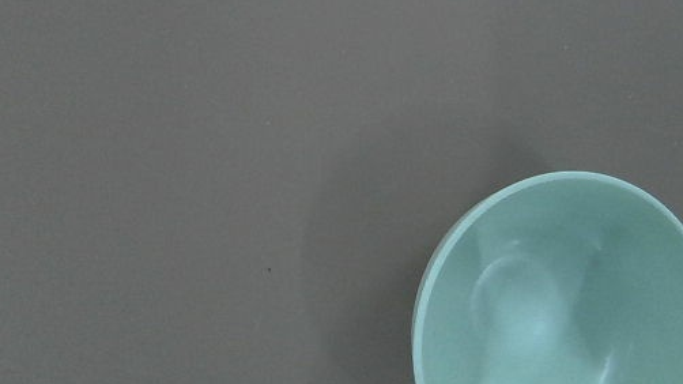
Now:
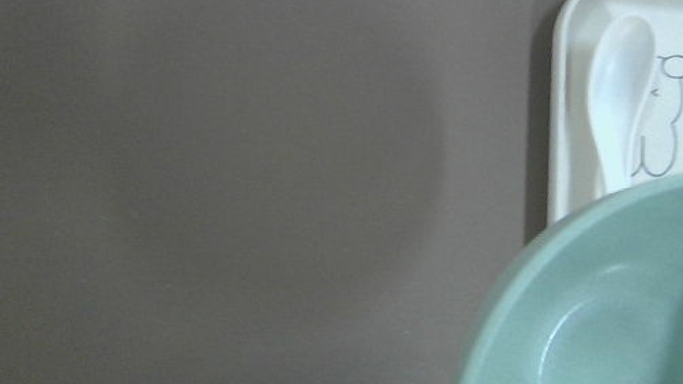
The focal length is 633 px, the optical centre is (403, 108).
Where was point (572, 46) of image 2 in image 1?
out of view
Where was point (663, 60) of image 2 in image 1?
out of view
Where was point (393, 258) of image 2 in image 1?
out of view
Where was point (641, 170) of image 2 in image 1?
out of view
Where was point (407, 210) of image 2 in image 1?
out of view
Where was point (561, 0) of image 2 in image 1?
out of view
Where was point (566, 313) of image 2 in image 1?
out of view
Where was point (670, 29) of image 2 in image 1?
out of view
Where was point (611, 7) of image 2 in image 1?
out of view
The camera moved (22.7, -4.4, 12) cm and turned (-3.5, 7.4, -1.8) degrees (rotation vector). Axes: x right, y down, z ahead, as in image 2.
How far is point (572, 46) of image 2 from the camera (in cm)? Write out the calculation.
In image 1: out of view, so can't triangulate
Estimated depth ~ 30.4 cm
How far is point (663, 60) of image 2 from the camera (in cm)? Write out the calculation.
In image 1: out of view, so can't triangulate
Estimated depth ~ 32.8 cm
